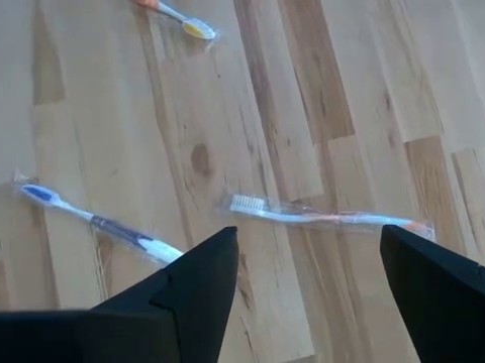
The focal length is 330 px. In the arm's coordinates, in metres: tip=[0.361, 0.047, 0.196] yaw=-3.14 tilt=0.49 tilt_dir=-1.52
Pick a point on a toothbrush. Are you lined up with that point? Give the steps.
Toothbrush: at (45, 197)
Going straight down, the gripper lands at: (300, 228)
Error right in the picture ≈ -0.241 m
Error up in the picture ≈ 0.027 m
Picture right, in the arm's axes = (cos(yaw), sin(yaw)) = (cos(-3.14), sin(-3.14)) = (-1.000, -0.002)
Picture up, in the arm's axes = (-sin(yaw), cos(yaw)) = (0.002, -1.000)
Move = error right × picture right + error up × picture up = -0.241 × (-1.000, -0.002) + 0.027 × (0.002, -1.000) = (0.241, -0.027) m
Target = tip + move = (0.361, 0.047) + (0.241, -0.027) = (0.602, 0.020) m
Length of the move = √(0.241² + (-0.027)²) = 0.243 m
Lined up (within 0.02 m)? 0.243 ≥ 0.02, so no
